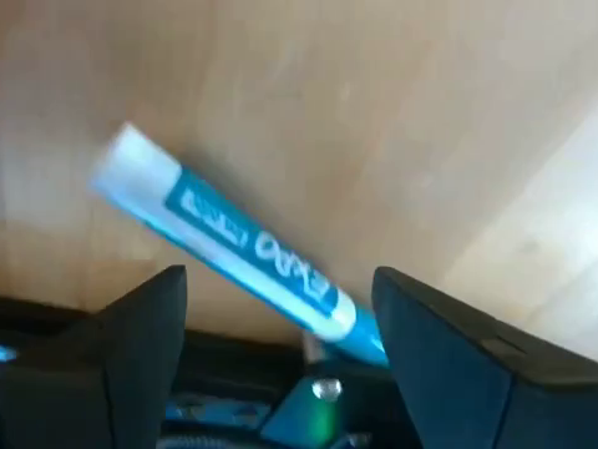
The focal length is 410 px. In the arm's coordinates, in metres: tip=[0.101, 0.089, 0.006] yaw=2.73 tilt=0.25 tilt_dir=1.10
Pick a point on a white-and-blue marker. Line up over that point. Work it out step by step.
White-and-blue marker: pixel (226, 250)
Where the gripper would land: (281, 272)
Offset right in the image ≈ -0.015 m
Offset up in the image ≈ 0.010 m
Image right, in the arm's axes = (cos(yaw), sin(yaw)) = (cos(2.73), sin(2.73)) = (-0.916, 0.400)
Image up, in the arm's axes = (-sin(yaw), cos(yaw)) = (-0.400, -0.916)
Move = offset right * image right + offset up * image up = -0.015 * (-0.916, 0.400) + 0.010 * (-0.400, -0.916) = (0.010, -0.015) m
New position = tip + move = (0.101, 0.089) + (0.010, -0.015) = (0.111, 0.074) m
Length of the move = sqrt(0.010^2 + (-0.015)^2) = 0.018 m
Lined up before moving (within 0.02 m)? 0.018 < 0.02, so yes
